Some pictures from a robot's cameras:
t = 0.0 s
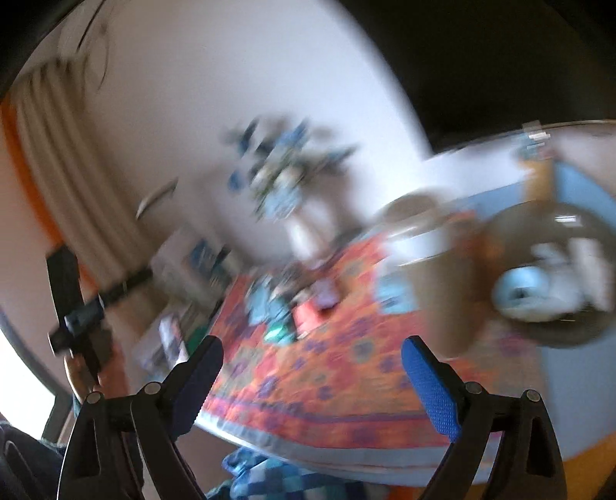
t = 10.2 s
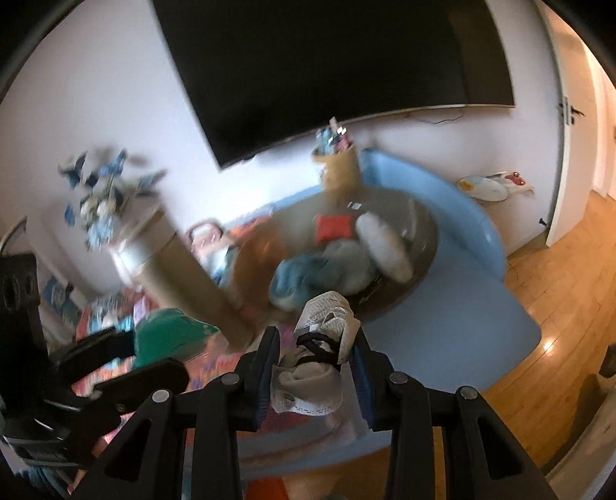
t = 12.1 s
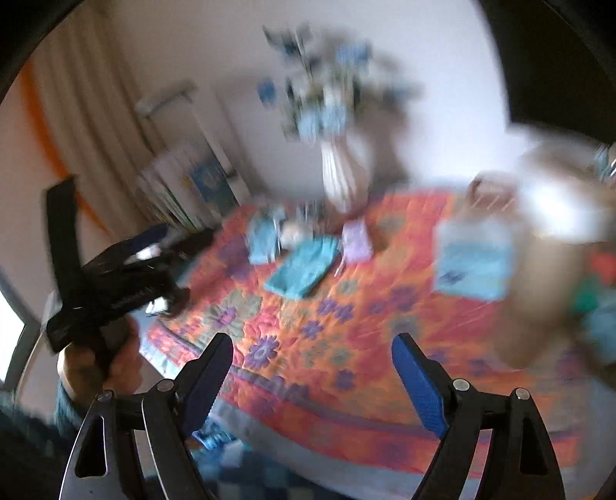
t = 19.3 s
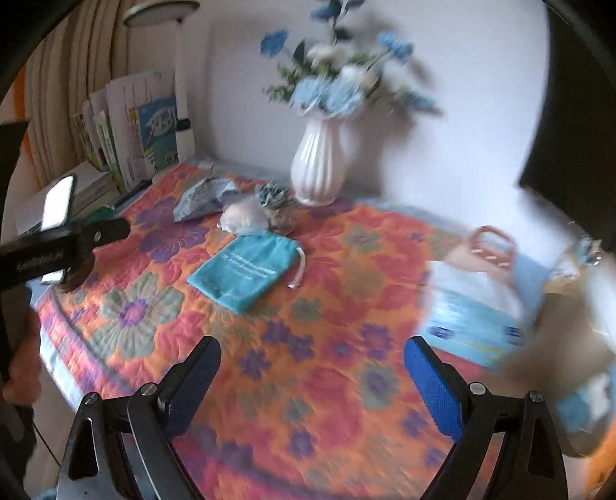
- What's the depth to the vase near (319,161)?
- That's 36.5 centimetres.
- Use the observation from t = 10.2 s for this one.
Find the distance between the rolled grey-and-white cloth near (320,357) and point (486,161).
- About 104.2 centimetres, straight-line.
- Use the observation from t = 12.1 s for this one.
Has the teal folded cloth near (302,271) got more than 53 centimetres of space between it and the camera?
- nope
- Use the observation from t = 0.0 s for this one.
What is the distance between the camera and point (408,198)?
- The camera is 21.2 centimetres from point (408,198).
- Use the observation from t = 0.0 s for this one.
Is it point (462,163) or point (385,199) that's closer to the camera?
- Point (462,163), it seems.
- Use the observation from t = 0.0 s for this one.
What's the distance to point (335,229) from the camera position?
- Its depth is about 71.0 centimetres.
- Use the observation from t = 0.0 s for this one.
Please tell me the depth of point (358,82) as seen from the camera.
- Point (358,82) sits about 42.0 centimetres away.
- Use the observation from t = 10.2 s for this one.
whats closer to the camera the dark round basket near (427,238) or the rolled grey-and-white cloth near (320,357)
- Closer: the rolled grey-and-white cloth
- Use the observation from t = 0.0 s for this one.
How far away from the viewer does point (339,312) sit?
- I'd say 45.9 centimetres.
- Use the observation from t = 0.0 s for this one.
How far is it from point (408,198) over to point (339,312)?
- Approximately 29.4 centimetres.
